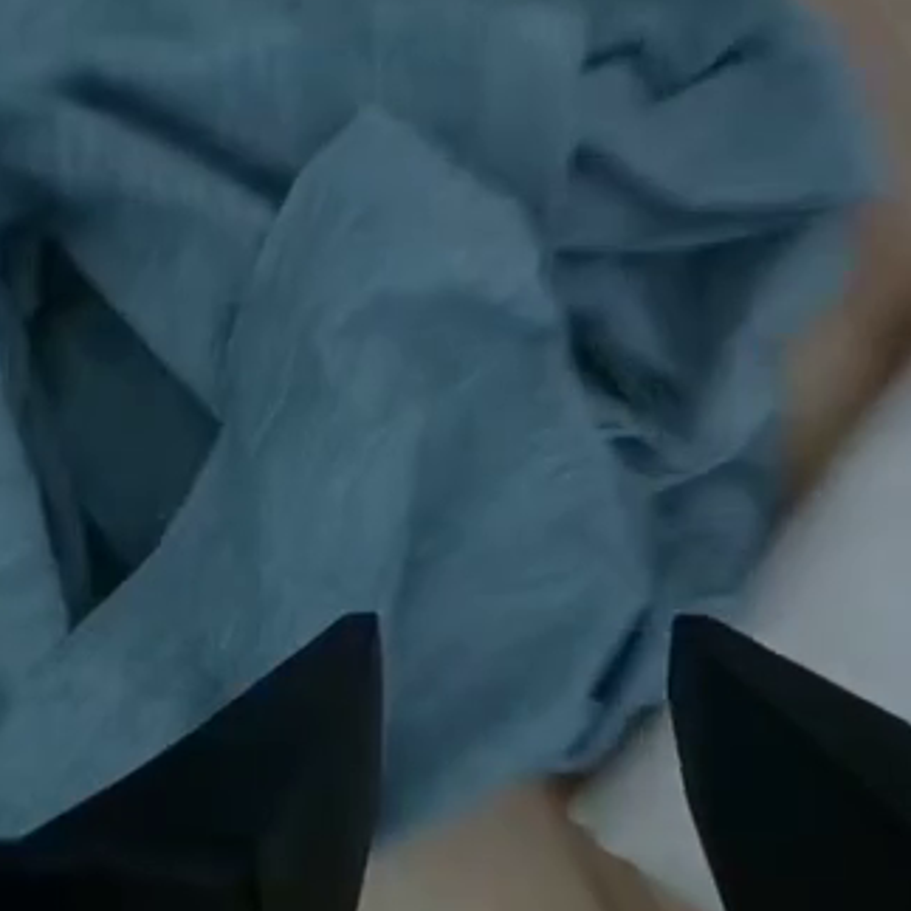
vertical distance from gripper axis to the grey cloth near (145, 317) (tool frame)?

Move 2.6 cm up.

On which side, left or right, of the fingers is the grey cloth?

Left, I think.

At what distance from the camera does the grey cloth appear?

That's 17.2 cm.

